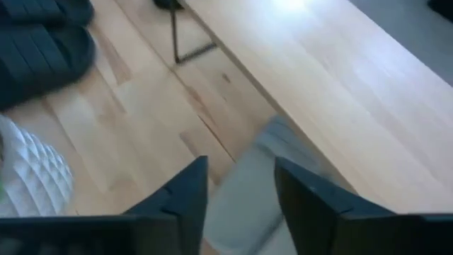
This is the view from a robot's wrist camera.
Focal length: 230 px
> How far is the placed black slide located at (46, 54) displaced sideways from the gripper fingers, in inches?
10.9 to the left
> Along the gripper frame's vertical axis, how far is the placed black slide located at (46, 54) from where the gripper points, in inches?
1.5 up
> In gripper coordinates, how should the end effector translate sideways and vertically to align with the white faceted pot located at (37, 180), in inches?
8.1 to the left, 3.1 down
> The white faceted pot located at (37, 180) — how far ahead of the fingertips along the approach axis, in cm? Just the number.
10.5
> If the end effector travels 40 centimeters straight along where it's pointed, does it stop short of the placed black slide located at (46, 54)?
no
